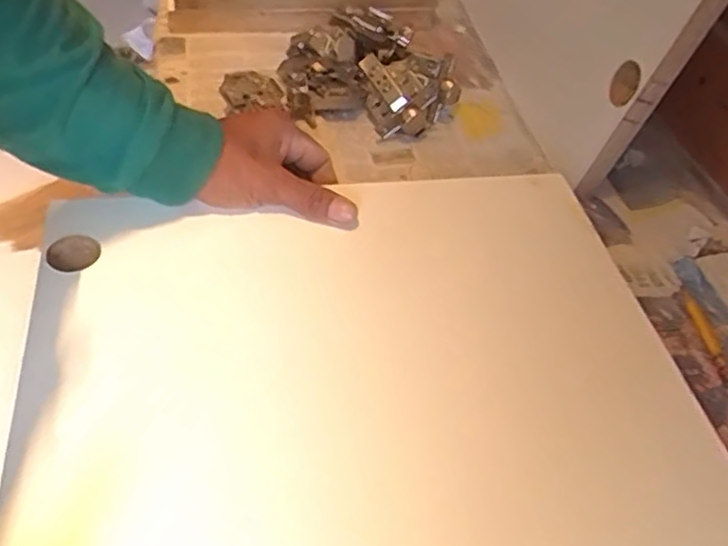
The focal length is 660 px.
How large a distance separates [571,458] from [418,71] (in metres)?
0.378

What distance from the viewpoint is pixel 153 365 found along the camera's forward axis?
0.404 meters

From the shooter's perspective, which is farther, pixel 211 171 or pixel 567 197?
pixel 567 197

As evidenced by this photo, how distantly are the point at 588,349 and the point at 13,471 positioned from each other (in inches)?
13.77

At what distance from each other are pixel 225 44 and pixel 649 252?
472 millimetres

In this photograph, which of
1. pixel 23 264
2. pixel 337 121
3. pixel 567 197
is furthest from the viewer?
pixel 23 264

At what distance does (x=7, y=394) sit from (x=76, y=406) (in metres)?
1.246

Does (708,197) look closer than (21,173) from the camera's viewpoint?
Yes

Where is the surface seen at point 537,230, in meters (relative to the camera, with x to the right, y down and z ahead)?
(0.130, -0.032, 0.501)

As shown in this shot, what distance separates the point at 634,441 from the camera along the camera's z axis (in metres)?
0.395

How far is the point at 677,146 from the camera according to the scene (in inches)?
23.86

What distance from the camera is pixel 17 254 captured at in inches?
60.29

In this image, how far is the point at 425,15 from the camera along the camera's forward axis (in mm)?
755

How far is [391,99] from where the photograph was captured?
0.600 metres

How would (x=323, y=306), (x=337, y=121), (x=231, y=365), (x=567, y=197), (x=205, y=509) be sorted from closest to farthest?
(x=205, y=509) → (x=231, y=365) → (x=323, y=306) → (x=567, y=197) → (x=337, y=121)

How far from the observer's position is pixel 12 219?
1.538 metres

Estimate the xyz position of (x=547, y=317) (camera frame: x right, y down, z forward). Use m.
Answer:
(0.127, 0.031, 0.463)

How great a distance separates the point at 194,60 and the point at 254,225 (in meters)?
0.277

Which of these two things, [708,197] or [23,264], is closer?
[708,197]

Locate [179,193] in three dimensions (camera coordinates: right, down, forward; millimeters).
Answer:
(-131, -56, 464)

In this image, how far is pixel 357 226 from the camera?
482mm

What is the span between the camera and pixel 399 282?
1.570 feet

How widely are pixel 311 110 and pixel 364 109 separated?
5.2 cm
